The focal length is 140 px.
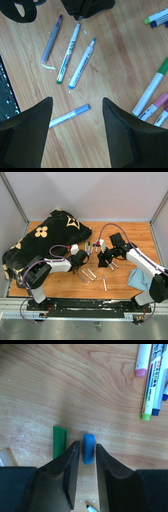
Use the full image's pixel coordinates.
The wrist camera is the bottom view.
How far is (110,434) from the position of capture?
158 mm

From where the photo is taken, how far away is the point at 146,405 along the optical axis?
0.154 m

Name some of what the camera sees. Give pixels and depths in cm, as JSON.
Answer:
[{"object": "loose blue pen cap", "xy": [88, 448], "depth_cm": 14.2}, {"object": "loose green cap", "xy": [59, 441], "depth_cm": 14.0}]

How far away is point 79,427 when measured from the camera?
0.151 meters

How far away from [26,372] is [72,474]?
109 mm

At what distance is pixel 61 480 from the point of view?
6.1cm

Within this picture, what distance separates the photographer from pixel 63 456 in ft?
0.330

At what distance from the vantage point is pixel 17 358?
13.6cm

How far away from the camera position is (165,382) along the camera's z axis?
157mm

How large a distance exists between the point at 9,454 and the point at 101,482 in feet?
0.331

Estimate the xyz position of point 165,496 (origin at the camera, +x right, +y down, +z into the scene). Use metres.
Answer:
(0.018, 0.016, 0.030)

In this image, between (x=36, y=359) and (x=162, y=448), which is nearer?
(x=36, y=359)

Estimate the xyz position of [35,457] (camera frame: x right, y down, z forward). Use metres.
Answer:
(-0.051, 0.031, 0.146)

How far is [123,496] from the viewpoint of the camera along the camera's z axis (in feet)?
0.156

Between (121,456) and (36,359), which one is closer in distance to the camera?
(36,359)

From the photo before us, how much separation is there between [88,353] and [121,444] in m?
0.108

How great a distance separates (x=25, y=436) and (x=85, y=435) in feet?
0.204
